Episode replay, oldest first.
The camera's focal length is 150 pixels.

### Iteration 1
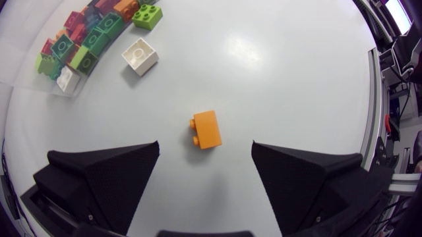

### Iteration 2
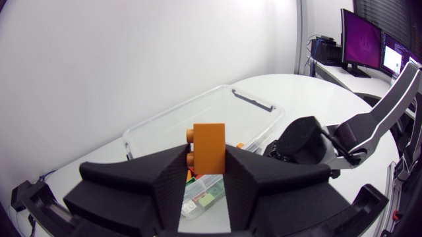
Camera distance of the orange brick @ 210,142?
Approx. 9.7 cm
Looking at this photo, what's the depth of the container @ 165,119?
Approx. 31.0 cm
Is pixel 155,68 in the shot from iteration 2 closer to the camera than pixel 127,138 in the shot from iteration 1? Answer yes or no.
No
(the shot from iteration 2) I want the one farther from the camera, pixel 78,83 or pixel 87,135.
Pixel 87,135
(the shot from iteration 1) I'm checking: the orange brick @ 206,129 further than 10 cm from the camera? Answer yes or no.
Yes
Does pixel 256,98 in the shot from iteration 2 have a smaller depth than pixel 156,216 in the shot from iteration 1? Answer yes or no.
No
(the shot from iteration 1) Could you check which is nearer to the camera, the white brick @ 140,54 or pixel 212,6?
The white brick @ 140,54
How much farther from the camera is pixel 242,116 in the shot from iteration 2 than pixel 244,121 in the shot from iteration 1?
20.9 cm
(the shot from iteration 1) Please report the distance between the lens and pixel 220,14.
Approx. 18.6 cm
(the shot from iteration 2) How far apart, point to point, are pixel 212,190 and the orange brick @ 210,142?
Approx. 20.6 cm
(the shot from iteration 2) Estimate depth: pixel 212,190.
Approx. 25.3 cm
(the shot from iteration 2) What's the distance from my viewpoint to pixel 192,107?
Approx. 34.4 cm
